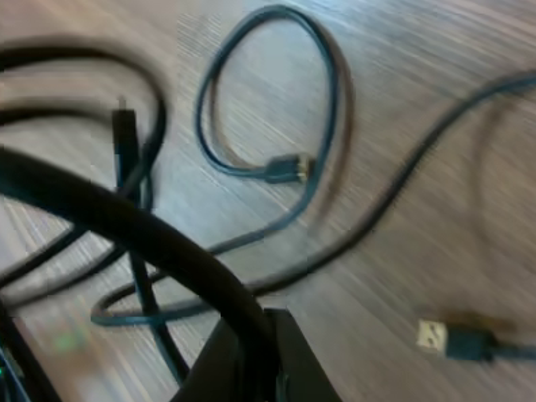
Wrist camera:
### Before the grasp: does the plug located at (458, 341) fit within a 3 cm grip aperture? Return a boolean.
True

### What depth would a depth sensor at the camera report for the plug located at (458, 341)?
20.4 cm.

